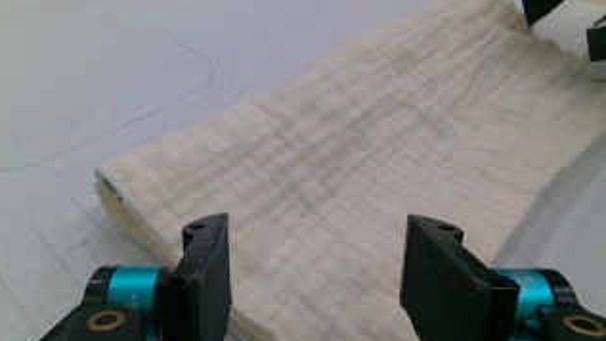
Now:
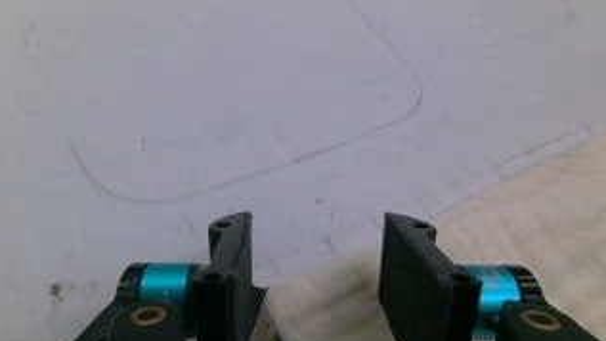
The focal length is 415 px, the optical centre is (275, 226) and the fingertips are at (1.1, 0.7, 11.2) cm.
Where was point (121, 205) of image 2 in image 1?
[3, 173]
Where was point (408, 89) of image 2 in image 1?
[204, 71]
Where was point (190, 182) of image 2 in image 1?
[52, 151]
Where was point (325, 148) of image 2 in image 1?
[147, 114]
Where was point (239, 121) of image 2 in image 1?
[84, 112]
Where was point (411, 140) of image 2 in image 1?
[208, 97]
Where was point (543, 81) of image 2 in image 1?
[302, 49]
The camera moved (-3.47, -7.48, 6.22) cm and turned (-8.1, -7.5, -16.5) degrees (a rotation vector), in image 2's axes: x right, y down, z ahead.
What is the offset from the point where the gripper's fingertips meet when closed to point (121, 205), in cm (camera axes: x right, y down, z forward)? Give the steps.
Match in image 1: (3, 173)
Lens distortion: small
Without the rotation = (3, 173) rotated by (8.1, 7.5, 16.5) degrees = (98, 52)
Disparity in y = 52 − 205 = -153 px
Pixels from centre = 52 − 226 = -174 px
Depth = (focal length × move down − pixels from centre × move ahead) ÷ disparity = (415 × (-7.48) − (-174) × 6.22) ÷ (-153) = (-3104.2 − (-1082.28)) ÷ (-153) = -2021.92 ÷ (-153) = 13.2 cm
Right of the camera = (x − centre x) × depth ÷ focal length = (121 − 275) × 13.2 ÷ 415 = -4.9 cm
Down from the camera = (y − centre y) × depth ÷ focal length = (205 − 226) × 13.2 ÷ 415 = -0.7 cm
Offset = (right, down, depth) − fingertips = (-4.9, -0.7, 13.2) − (1.1, 0.7, 11.2) = (-6.0, -1.4, 2.0) cm
Between the fingers? no
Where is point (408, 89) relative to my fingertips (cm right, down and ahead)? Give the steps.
Match in image 1: (204, 71)
Lens distortion: small
Without the rotation = (204, 71) rotated by (8.1, 7.5, 16.5) degrees = (314, -5)
Disparity in x = 314 − 408 = -94 px
Pixels from centre = 314 − 275 = 39 px
Depth = (focal length × move right − pixels from centre × move ahead) ÷ disparity = (415 × (-3.47) − 39 × 6.22) ÷ (-94) = (-1440.05 − 242.58) ÷ (-94) = -1682.63 ÷ (-94) = 17.9 cm
Right of the camera = (x − centre x) × depth ÷ focal length = (408 − 275) × 17.9 ÷ 415 = 5.7 cm
Down from the camera = (y − centre y) × depth ÷ focal length = (89 − 226) × 17.9 ÷ 415 = -5.9 cm
Offset = (right, down, depth) − fingertips = (5.7, -5.9, 17.9) − (1.1, 0.7, 11.2) = (4.6, -6.6, 6.7) cm
Between the fingers? no
